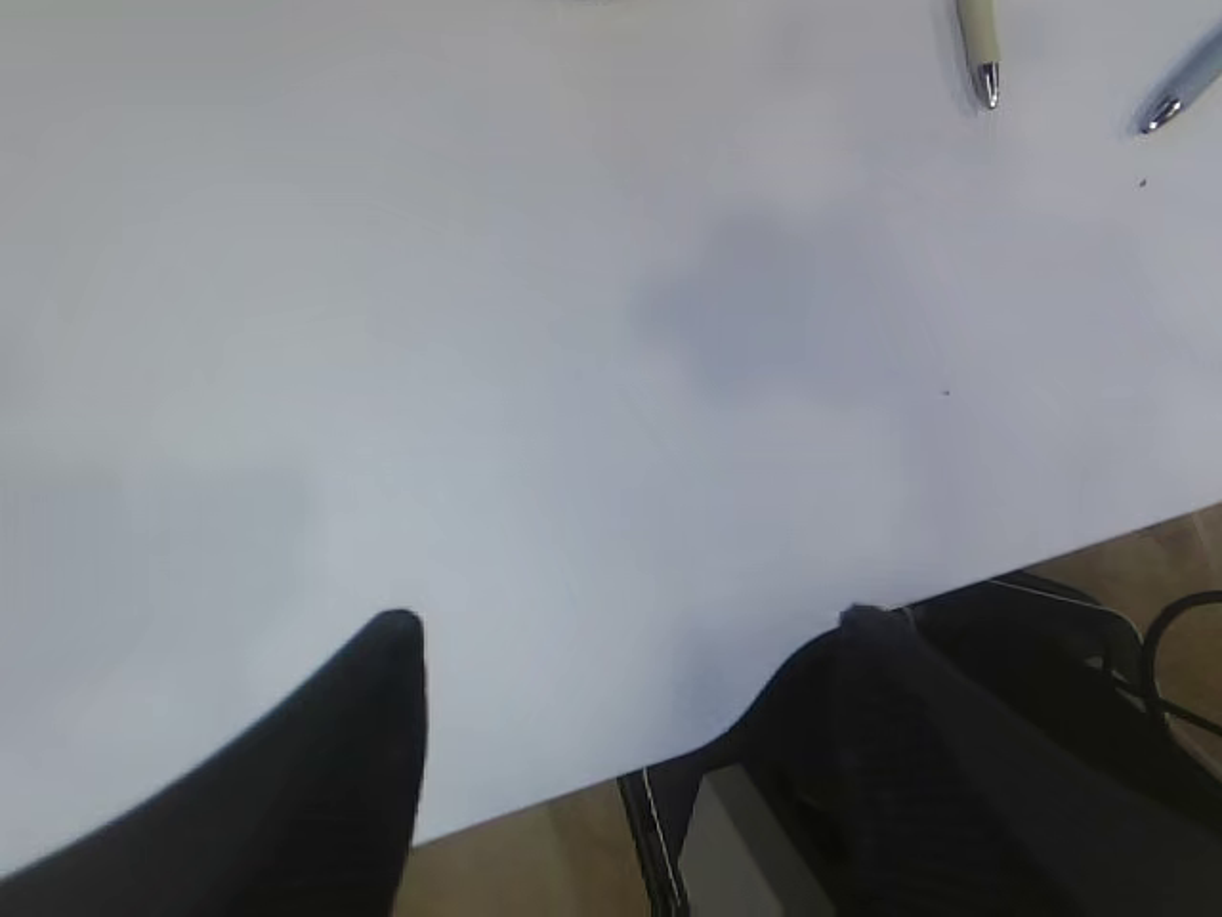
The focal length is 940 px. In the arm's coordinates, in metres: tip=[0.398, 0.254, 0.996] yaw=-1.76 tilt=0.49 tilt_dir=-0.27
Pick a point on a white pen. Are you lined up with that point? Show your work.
White pen: at (990, 65)
Spot straight below the gripper: (594, 588)
Gap right in the image ~ 0.150 m
Gap up in the image ~ 0.200 m
Image right, in the arm's axes = (cos(yaw), sin(yaw)) = (cos(-1.76), sin(-1.76)) = (-0.188, -0.982)
Image up, in the arm's axes = (-sin(yaw), cos(yaw)) = (0.982, -0.188)
Move = gap right * image right + gap up * image up = 0.150 * (-0.188, -0.982) + 0.200 * (0.982, -0.188) = (0.168, -0.185) m
Target = tip + move = (0.398, 0.254) + (0.168, -0.185) = (0.566, 0.069) m
Length of the move = sqrt(0.168**2 + (-0.185)**2) = 0.250 m
Lined up (within 0.02 m)? 0.250 >= 0.02, so no
